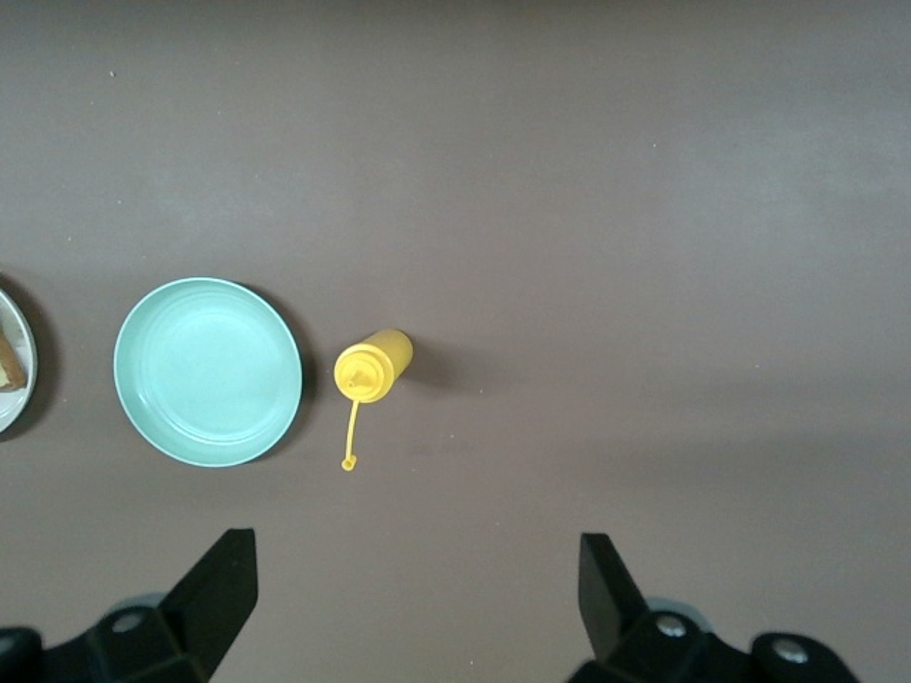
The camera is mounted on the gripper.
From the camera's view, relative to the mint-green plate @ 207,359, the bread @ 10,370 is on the left.
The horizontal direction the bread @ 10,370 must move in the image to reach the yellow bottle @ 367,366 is right.
